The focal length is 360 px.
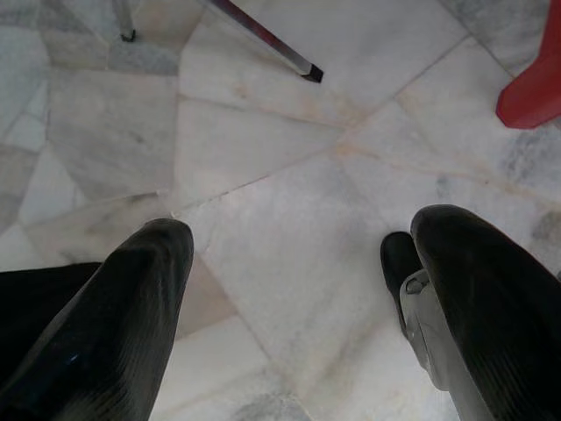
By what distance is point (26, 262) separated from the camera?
0.777 meters

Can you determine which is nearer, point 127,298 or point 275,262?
point 127,298

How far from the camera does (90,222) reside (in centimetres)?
74.8

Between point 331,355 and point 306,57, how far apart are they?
54.4 centimetres

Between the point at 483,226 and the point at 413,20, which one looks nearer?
the point at 483,226

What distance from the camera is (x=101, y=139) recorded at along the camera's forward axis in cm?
74.8

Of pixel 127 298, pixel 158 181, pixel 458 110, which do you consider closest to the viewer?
pixel 127 298

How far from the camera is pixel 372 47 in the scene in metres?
0.647

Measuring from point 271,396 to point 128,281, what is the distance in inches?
26.41

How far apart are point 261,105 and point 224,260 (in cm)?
30.1

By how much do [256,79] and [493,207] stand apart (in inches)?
19.00

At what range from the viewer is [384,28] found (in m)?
0.645

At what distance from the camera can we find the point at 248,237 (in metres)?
0.677

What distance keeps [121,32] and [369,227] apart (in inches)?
24.18

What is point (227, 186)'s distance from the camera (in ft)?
2.261

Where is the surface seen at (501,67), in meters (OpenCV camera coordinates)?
(0.375, -0.249, 0.612)

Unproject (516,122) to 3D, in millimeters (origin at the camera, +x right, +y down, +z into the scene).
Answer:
(383, -148, 585)

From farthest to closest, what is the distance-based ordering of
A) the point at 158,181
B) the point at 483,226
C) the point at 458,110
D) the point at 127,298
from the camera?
the point at 158,181, the point at 458,110, the point at 483,226, the point at 127,298

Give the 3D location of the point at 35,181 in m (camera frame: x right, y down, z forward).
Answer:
(-0.540, -0.066, 0.779)

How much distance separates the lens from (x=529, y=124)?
22.76 inches

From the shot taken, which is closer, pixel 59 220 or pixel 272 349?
pixel 272 349

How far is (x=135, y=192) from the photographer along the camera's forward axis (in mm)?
727

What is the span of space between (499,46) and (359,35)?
23.8 cm
